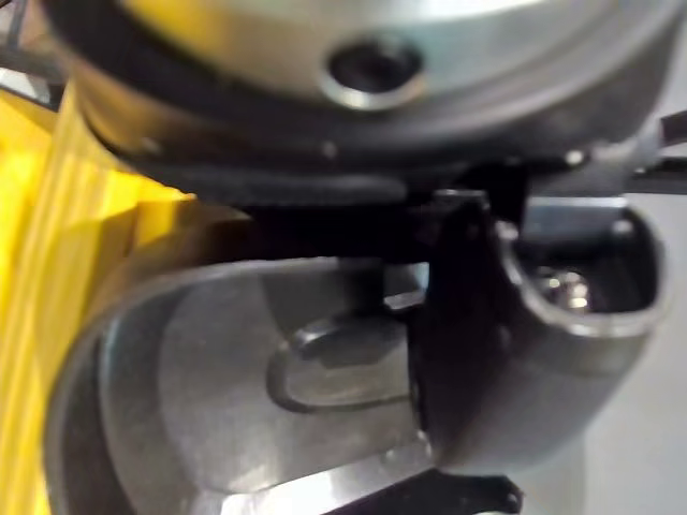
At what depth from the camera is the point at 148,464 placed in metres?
0.097

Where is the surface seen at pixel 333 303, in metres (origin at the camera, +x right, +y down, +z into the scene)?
(-0.007, 0.008, 0.087)

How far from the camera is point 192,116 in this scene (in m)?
0.046

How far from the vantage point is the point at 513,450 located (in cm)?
6.5

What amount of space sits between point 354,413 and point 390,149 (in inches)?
4.13

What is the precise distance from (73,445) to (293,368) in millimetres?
54

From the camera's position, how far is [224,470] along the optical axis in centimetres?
11.4

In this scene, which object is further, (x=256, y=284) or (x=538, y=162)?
(x=256, y=284)

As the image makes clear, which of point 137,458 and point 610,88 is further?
point 137,458

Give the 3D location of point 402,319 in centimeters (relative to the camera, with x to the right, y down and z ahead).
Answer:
(1.3, 1.3, 9.3)

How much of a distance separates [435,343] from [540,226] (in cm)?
3.0

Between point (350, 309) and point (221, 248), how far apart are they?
0.038m

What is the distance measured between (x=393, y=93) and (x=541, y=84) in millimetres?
20

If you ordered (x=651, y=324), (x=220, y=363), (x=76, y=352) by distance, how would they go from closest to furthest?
(x=651, y=324) → (x=76, y=352) → (x=220, y=363)

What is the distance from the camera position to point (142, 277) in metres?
0.066

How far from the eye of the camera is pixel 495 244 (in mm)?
51

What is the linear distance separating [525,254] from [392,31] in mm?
38

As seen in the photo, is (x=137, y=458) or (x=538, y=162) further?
(x=137, y=458)

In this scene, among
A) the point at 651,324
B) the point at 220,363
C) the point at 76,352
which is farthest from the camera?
the point at 220,363

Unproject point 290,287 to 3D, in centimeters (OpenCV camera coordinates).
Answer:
(-1.7, 0.3, 8.0)

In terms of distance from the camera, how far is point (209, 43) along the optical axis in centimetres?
4.1

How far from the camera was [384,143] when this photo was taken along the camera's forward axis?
47mm

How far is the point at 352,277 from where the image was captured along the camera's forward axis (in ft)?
0.270
